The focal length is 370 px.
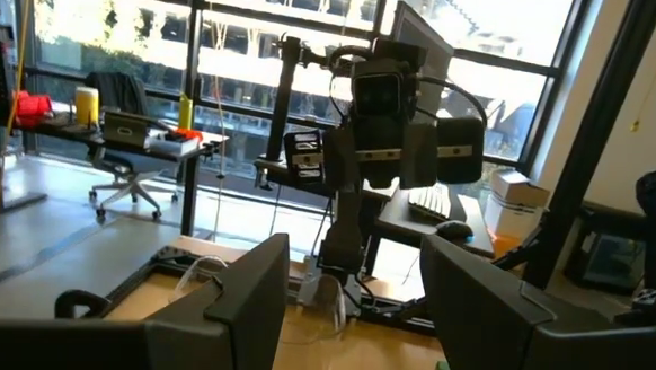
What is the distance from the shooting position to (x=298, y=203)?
3423 mm

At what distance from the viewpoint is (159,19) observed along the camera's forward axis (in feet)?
10.552

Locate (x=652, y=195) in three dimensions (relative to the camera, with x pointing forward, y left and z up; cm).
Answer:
(77.1, -68.3, -2.3)

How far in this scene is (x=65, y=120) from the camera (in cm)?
203.8

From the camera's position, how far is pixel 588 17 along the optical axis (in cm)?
286.7

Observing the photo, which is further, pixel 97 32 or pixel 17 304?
pixel 97 32

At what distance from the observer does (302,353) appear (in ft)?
1.990

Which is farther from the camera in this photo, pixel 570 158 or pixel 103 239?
pixel 103 239

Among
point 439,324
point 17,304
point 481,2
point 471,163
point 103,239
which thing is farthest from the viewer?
point 481,2

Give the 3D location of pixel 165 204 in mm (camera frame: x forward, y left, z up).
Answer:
(3185, 1440, -175)

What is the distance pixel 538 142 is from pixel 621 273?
4.158 ft

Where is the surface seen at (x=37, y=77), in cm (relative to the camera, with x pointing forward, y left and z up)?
(339.9, 276.7, 102.5)

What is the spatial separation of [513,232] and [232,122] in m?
2.712

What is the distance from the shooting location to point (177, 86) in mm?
3363

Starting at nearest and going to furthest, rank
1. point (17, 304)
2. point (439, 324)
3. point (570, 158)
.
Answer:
1. point (439, 324)
2. point (570, 158)
3. point (17, 304)

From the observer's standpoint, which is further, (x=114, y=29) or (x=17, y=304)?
(x=114, y=29)

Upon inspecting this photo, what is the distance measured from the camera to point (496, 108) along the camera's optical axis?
3340mm

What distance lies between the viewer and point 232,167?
350.4 centimetres

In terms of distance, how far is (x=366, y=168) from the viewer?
385 mm

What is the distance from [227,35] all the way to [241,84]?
0.432 metres

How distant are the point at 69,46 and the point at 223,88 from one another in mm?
1498

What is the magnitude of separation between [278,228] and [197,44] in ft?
5.931

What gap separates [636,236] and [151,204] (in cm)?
400.3
